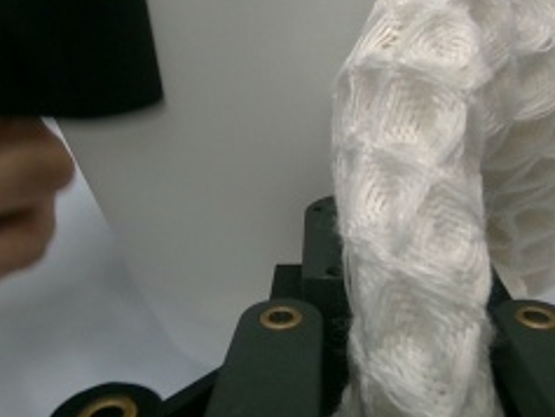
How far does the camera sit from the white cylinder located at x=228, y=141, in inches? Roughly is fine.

6 in.

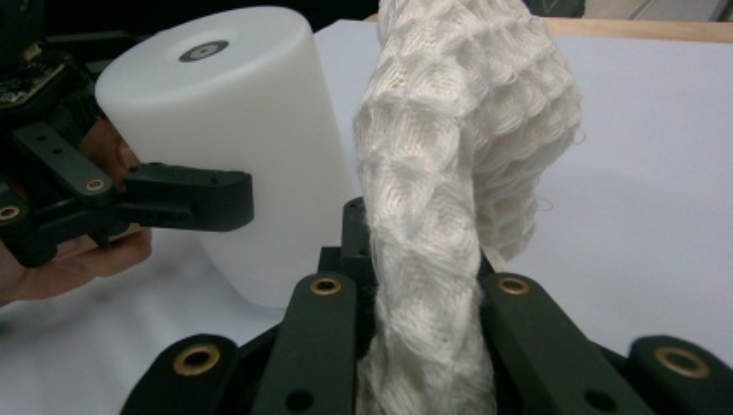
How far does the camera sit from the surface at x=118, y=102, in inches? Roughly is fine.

5 in.

